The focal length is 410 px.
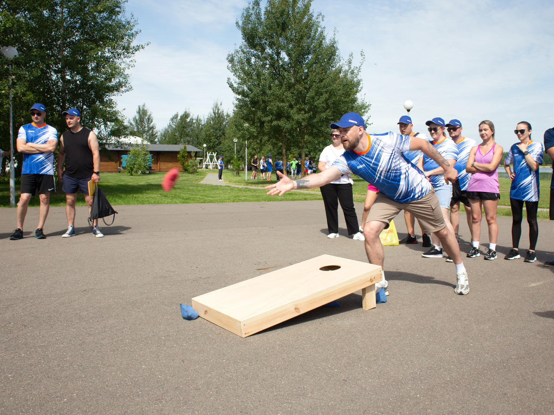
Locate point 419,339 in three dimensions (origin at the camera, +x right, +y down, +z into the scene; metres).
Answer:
(1.21, 1.13, 3.51)

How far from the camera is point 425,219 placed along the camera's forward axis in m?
4.75

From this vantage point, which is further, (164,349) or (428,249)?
(428,249)

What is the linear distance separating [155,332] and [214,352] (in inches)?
27.1

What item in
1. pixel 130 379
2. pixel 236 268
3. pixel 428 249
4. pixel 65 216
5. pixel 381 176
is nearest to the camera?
pixel 130 379

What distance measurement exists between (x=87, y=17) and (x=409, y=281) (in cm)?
2157

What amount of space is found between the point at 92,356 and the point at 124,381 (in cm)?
52

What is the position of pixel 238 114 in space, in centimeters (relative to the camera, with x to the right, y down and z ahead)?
(-310, -758, 3368)

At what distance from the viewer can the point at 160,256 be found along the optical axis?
6.65 m

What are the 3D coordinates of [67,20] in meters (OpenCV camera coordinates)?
(-10.42, -9.33, 20.76)

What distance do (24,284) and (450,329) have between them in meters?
4.78

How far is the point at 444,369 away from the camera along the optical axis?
300 cm

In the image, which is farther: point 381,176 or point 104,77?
point 104,77

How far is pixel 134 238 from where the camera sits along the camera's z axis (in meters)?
8.21

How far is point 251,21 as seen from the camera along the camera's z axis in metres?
32.1

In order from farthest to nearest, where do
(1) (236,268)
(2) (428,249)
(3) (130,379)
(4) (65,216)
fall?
(4) (65,216) → (2) (428,249) → (1) (236,268) → (3) (130,379)

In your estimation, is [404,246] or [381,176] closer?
[381,176]

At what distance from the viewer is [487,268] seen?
6127 millimetres

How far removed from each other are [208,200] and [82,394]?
14280mm

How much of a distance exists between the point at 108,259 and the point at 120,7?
19772 mm

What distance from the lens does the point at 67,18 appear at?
20.7 metres

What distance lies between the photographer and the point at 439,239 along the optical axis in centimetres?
499

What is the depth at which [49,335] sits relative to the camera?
140 inches
